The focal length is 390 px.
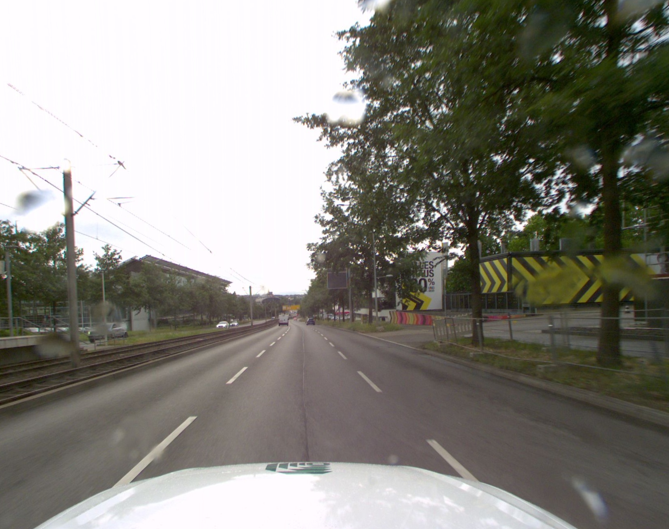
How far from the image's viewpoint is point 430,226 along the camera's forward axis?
16844mm

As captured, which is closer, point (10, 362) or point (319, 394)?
point (319, 394)

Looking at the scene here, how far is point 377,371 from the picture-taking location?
10.5 meters

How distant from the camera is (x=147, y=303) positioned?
57.5 m

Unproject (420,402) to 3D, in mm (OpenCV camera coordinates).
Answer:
(1460, 2372, 6780)

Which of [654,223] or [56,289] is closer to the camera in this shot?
[654,223]

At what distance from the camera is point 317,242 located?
1480 inches

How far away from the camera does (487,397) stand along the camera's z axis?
7.18 meters

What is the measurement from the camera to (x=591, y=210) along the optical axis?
1092cm

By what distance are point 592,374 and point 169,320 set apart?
7462 cm

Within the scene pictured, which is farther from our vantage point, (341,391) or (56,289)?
(56,289)

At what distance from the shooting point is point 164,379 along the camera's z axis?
9.19 metres

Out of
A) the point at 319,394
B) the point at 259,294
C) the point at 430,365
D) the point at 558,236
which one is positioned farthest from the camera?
the point at 259,294

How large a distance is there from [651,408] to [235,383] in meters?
7.21

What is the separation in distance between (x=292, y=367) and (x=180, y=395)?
14.2 ft

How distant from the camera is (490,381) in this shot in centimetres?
883

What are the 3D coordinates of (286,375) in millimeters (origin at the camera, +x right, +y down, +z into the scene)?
(-1248, 2777, 9630)

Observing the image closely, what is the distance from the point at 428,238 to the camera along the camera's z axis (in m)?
15.5

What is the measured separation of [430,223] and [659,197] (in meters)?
7.59

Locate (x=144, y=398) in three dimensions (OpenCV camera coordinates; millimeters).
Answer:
(-3642, 2508, 6951)

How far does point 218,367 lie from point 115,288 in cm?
4370

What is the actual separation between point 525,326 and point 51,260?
4063 centimetres

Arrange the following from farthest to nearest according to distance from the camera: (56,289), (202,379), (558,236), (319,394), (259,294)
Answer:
(259,294) → (56,289) → (558,236) → (202,379) → (319,394)
